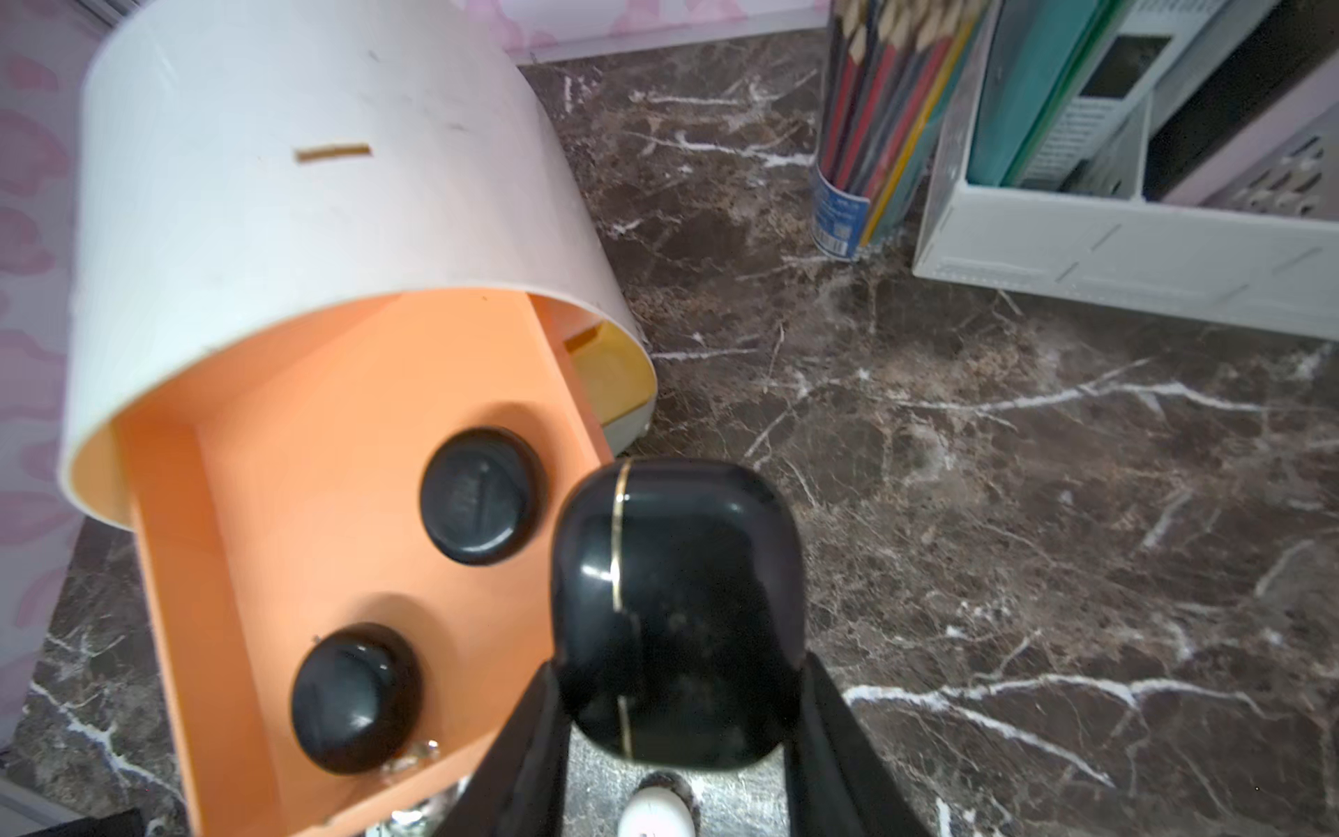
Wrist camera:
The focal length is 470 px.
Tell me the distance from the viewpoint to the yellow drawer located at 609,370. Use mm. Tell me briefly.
Measured from the camera, the yellow drawer located at 609,370 is 222 millimeters away.
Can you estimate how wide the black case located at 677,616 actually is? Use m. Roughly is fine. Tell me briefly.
The physical width of the black case located at 677,616 comes out to 0.04 meters.
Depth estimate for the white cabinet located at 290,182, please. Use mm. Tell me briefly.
The white cabinet located at 290,182 sits 149 millimeters from the camera.
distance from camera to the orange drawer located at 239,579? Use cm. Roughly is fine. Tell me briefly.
The orange drawer located at 239,579 appears at a camera distance of 21 centimeters.
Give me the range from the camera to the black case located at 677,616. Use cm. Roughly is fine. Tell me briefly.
The distance from the camera to the black case located at 677,616 is 7 centimeters.
